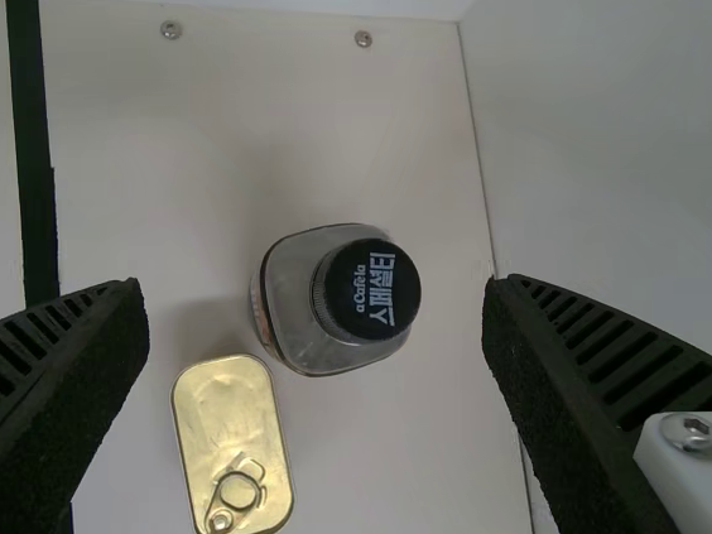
Which one is closer to the lens, pixel (366, 254) or pixel (216, 75), in this image? -> pixel (366, 254)
So how far is pixel (452, 206) from pixel (381, 49)? Use millimeters. -> 133
what is distance of pixel (581, 522) to the camera
Use millimeters. -> 70
I need the depth offset of pixel (451, 379) relative to pixel (287, 335), please. Use millimeters. -> 156
From where this photo was taken, how far away is pixel (452, 206)? Use millimeters. -> 384
i need the depth for pixel (381, 49)
Use millimeters. -> 381
Taking depth into account, what's the distance between pixel (287, 335) and pixel (451, 379)? Use millimeters. -> 192
